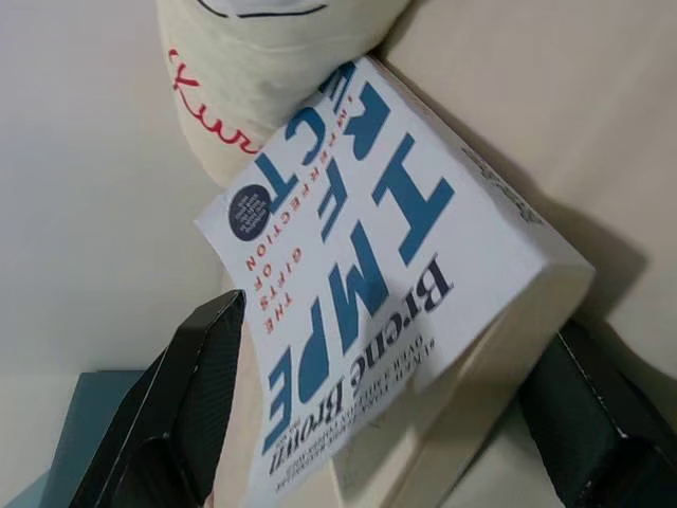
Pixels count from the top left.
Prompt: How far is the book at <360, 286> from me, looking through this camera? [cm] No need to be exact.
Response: approximately 13 cm

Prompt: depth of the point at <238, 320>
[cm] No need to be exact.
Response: approximately 10 cm

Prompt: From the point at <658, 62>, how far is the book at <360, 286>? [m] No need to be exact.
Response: approximately 0.09 m

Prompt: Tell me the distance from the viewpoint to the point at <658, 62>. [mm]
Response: approximately 79 mm

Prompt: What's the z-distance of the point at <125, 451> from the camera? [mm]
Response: approximately 63 mm

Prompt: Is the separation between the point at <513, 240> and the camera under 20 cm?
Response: yes

